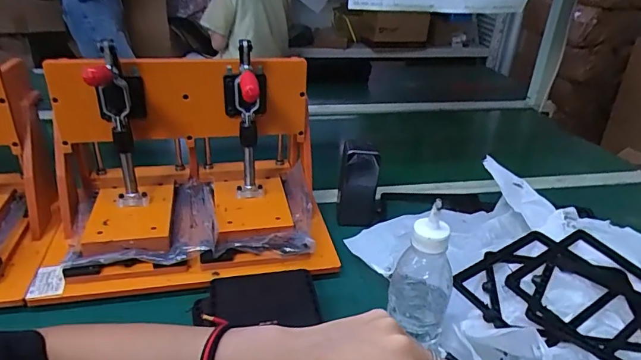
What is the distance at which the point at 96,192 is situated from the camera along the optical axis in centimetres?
68.9

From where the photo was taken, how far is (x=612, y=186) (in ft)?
2.971

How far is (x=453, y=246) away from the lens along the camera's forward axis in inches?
25.12

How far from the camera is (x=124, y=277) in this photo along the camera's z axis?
1.856ft

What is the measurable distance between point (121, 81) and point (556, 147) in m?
1.272

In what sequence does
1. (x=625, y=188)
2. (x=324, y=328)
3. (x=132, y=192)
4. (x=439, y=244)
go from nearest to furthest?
(x=324, y=328) < (x=439, y=244) < (x=132, y=192) < (x=625, y=188)

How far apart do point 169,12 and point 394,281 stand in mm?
2500

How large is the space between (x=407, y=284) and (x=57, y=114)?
49.1 cm

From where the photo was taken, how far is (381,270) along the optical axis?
1.988 feet

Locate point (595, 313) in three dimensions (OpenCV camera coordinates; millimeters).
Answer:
(303, 147, 502)

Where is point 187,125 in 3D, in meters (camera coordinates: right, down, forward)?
(-0.187, -0.076, 0.639)

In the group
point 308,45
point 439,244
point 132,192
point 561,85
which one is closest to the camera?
point 439,244

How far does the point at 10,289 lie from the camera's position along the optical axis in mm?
541

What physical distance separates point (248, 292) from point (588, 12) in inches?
90.80

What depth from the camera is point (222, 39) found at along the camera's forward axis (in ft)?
7.223

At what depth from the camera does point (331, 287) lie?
61.9 centimetres

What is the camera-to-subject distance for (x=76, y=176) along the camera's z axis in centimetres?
69.6

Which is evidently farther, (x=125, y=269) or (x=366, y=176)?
(x=366, y=176)

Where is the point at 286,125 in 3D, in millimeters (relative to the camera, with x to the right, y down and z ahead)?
(-51, -81, 679)

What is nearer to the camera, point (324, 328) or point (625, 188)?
point (324, 328)

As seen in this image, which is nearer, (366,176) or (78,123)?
(78,123)

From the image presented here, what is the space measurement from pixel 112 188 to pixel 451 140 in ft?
3.345

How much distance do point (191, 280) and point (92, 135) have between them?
9.26 inches
